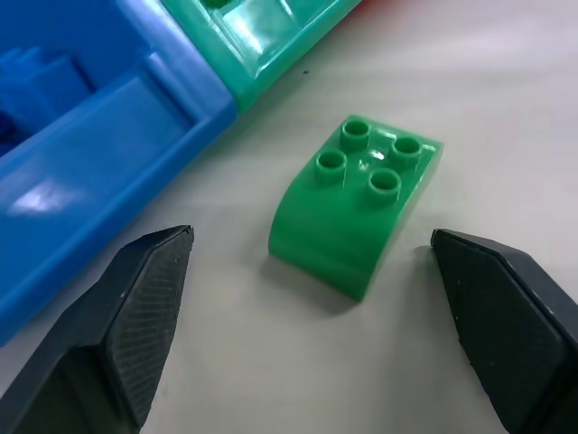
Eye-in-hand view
[request] What's the distance to the point at column 357, row 283 from the camera position?
(A) 9.2 cm
(B) 4.8 cm
[reply] (A) 9.2 cm
[request] Next, the distance between the point at column 191, row 368 and the point at column 436, row 104.
(A) 12.8 cm
(B) 21.5 cm
[reply] (A) 12.8 cm
[request] How far is the point at column 392, row 224 to the point at column 236, row 55?
(A) 6.8 cm
(B) 12.7 cm
(C) 3.6 cm
[reply] (A) 6.8 cm
[request] Which is nearer to the camera, would you say: the point at column 392, row 224 or the point at column 436, row 104?
(A) the point at column 436, row 104
(B) the point at column 392, row 224
[reply] (B) the point at column 392, row 224
[request] Depth reading at the point at column 191, row 368?
(A) 8.7 cm
(B) 16.5 cm
(C) 31.4 cm
(D) 59.7 cm
[reply] (A) 8.7 cm
[request] How far is the point at column 236, row 55 from me, looking through this camera?
(A) 10.6 cm
(B) 6.0 cm
[reply] (A) 10.6 cm
